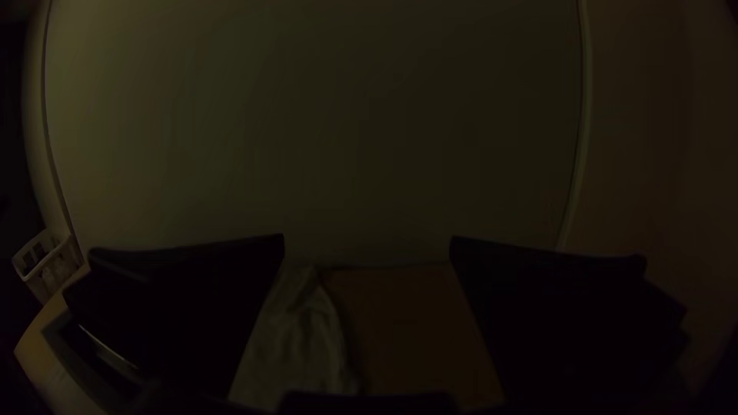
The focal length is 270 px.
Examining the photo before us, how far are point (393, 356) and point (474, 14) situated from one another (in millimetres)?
599

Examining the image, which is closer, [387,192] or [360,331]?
[360,331]

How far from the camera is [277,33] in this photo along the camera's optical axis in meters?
0.399

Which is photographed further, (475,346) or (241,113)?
(241,113)

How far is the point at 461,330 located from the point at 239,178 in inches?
19.53

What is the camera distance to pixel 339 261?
565 mm

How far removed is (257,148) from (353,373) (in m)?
0.419

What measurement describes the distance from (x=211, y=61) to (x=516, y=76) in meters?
0.599

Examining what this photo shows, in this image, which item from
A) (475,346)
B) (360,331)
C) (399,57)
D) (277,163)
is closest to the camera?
(475,346)

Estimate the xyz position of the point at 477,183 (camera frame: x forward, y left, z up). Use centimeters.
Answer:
(52.0, -22.9, -1.6)

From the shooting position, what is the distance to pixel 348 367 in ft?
0.989

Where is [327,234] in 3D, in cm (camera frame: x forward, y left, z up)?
(54.1, 8.5, -12.3)

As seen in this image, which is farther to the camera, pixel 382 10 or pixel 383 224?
pixel 383 224

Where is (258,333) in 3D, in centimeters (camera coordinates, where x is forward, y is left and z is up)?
(35.9, 18.3, -26.6)

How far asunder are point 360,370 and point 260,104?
18.49 inches

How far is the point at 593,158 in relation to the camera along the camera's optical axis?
48.2cm

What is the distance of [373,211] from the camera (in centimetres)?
52.8

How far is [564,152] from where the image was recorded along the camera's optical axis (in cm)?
51.1

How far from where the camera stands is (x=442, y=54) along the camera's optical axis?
43.0cm

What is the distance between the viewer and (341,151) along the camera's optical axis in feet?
1.584

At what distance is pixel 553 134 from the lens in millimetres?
493

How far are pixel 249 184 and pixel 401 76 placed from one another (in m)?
0.359

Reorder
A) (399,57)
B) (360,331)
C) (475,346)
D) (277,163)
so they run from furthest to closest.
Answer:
(277,163)
(399,57)
(360,331)
(475,346)
